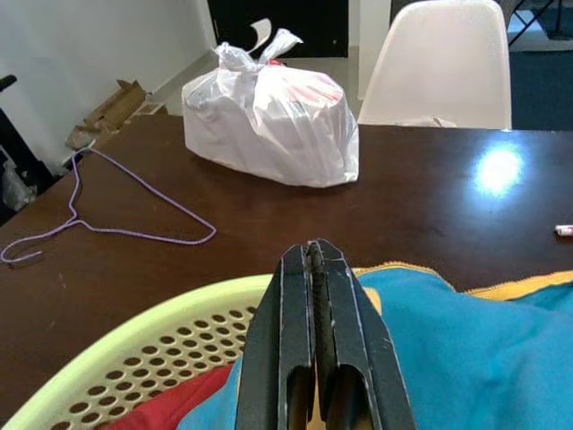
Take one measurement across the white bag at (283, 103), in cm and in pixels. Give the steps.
True size: about 20.8 cm
Endpoints: (196, 78), (357, 125)
Size in pixels = sqrt((357 - 196)^2 + (125 - 78)^2) = 168 px
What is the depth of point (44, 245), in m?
0.428
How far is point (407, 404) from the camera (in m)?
0.061
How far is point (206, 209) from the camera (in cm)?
44.5
